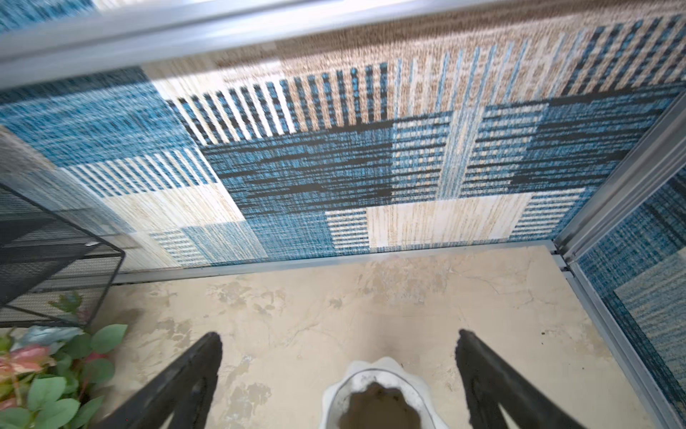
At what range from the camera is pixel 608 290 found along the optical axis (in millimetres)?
383

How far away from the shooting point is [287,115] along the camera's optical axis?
0.928ft

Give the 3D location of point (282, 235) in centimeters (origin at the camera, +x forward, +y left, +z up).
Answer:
(45.1, 10.6, -3.9)

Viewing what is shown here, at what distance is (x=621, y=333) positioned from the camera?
0.362 metres

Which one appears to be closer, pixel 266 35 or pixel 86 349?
pixel 266 35

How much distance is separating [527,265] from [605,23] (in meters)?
0.315

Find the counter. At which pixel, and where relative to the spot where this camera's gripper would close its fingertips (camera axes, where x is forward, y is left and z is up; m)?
(519, 289), offset (0.287, -0.287, -0.064)

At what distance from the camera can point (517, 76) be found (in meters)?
0.244

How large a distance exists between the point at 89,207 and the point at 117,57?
1.112 ft

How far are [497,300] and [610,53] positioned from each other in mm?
310

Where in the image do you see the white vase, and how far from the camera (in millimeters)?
(374, 375), 148 millimeters

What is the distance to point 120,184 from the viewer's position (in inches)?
14.49

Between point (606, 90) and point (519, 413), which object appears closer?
point (519, 413)

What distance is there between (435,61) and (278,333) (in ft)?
1.365

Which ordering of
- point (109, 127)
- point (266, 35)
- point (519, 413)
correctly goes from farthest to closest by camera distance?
point (109, 127) → point (266, 35) → point (519, 413)

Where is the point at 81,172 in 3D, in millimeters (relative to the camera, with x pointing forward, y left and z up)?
(351, 376, 55)

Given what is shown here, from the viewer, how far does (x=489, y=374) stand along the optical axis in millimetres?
76

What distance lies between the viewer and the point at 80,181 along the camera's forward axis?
363mm

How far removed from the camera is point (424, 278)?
418mm
